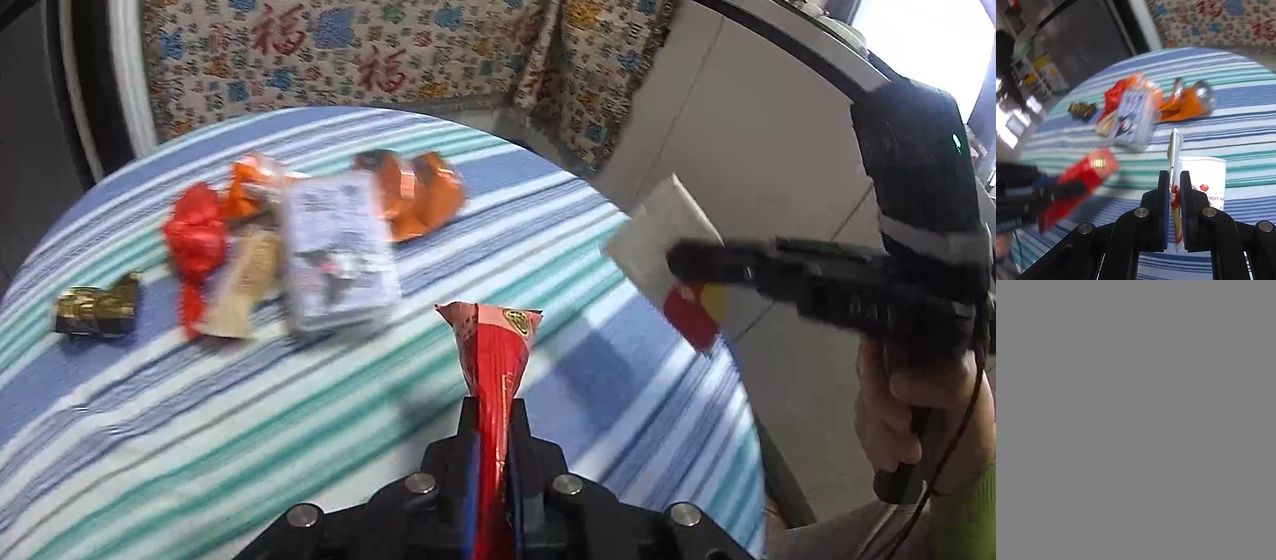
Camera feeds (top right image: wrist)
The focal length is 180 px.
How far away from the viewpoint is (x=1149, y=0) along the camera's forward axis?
71.2 centimetres

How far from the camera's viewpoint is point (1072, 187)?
0.17 meters

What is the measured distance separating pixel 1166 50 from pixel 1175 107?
299mm

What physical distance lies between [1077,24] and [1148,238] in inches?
49.89

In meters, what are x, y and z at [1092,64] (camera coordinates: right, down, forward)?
(-0.343, -0.553, 1.250)

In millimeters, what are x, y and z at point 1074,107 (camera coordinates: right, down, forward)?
(-148, -72, 409)

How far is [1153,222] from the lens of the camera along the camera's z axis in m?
0.07

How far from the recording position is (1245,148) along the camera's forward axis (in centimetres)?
20.8

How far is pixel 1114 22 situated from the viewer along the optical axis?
0.86m

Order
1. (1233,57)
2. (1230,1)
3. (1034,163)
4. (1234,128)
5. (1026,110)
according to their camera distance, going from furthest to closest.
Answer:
1. (1026,110)
2. (1230,1)
3. (1034,163)
4. (1233,57)
5. (1234,128)

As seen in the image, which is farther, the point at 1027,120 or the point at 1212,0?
the point at 1027,120

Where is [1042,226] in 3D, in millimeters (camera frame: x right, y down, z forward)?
(-107, 93, 163)

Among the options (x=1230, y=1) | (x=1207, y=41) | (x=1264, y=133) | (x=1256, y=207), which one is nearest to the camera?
(x=1256, y=207)

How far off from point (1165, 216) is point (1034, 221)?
0.405 ft

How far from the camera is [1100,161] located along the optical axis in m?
0.18

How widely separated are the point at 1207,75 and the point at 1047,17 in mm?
1341

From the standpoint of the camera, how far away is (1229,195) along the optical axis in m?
0.18

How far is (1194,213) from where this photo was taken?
0.07 metres

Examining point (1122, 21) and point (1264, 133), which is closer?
point (1264, 133)

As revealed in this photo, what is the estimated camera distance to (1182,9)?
0.68 m

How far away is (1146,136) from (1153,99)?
58 millimetres

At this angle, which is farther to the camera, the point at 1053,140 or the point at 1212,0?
the point at 1212,0

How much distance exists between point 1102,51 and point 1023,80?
5.010 feet
